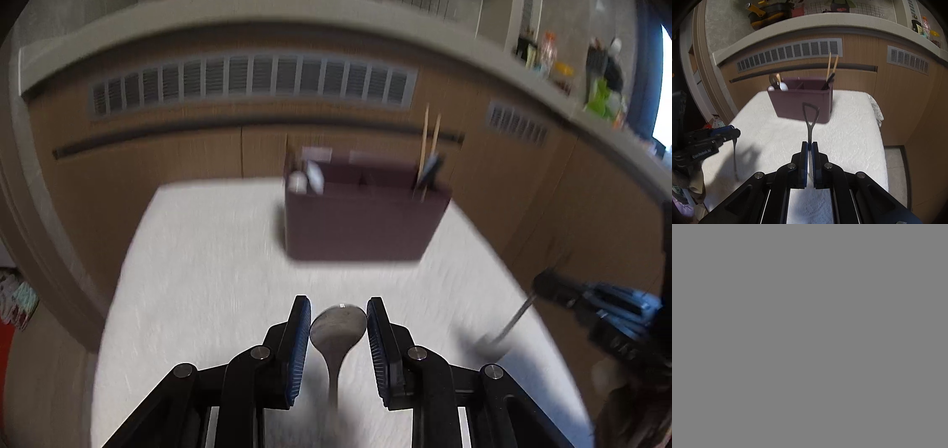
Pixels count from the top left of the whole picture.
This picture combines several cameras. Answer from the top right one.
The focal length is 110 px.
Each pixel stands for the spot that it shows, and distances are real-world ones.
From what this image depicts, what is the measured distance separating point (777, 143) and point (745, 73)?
0.492m

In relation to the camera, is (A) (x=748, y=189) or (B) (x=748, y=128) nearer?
(A) (x=748, y=189)

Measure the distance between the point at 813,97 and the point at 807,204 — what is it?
232mm

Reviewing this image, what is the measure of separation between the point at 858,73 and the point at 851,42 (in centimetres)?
13.0

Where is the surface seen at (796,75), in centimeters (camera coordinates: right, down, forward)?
(-5.8, -18.7, 45.9)

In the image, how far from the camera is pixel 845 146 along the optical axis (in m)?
0.233

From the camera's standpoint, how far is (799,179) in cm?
6.7

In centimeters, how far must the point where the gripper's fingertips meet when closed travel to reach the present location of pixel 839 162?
11.5

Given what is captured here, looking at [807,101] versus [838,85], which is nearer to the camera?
[807,101]

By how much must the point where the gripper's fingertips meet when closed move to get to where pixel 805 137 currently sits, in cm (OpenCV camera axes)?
(-1.0, 1.8, 14.1)

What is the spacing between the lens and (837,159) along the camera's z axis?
0.212 metres

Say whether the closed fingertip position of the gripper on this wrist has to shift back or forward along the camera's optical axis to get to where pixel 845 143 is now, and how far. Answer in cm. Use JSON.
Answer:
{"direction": "forward", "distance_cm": 11.2}

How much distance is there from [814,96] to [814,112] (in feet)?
0.162

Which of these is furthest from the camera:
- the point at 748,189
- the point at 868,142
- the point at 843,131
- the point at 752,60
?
the point at 752,60

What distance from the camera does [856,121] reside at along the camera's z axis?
290 millimetres

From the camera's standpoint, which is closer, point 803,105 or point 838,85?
point 803,105

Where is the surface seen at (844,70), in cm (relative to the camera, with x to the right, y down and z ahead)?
(14.2, -19.1, 39.1)

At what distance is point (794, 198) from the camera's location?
0.156m

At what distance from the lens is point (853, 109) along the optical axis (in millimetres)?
332

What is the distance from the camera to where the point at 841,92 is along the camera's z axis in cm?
42.5

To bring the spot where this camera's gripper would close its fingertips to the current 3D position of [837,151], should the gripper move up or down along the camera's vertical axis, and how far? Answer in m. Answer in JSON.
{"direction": "down", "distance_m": 0.043}

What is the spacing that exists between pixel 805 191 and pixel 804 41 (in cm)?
47.8

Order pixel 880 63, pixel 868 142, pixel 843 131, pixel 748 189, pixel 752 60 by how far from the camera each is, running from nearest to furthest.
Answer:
pixel 748 189 < pixel 868 142 < pixel 843 131 < pixel 880 63 < pixel 752 60

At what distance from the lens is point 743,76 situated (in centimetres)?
52.3

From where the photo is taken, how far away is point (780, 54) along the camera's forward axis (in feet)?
1.312

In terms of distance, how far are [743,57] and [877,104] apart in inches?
28.45

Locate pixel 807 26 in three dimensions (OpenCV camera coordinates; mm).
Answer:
(-9, -330, 283)
